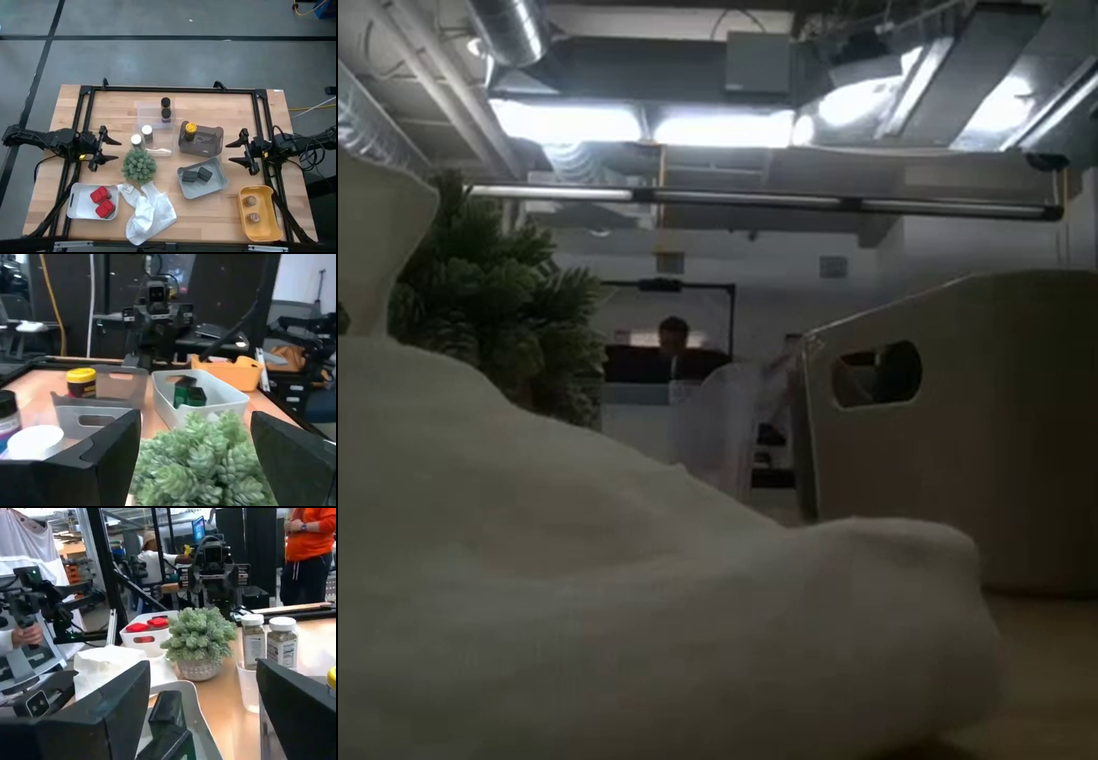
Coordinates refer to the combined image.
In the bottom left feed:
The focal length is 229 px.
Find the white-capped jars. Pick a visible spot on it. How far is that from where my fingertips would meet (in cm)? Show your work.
Where the fingertips would meet: pixel (200, 672), depth ≈ 10.9 cm
White-capped jars: pixel (268, 641), depth ≈ 43.3 cm
Forward = object depth - fingertip depth = 43.3 - 10.9 = 32.4 cm
Right of the fingertips ≈ 16.2 cm
Down from the fingertips ≈ -0.5 cm
Straight-line distance = √(forward² + right² + down²) = √(32.4² + 16.2² + (-0.5)²) = 36.2 cm
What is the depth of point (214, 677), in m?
0.484
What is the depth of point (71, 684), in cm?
50.6
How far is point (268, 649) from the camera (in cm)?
44.1
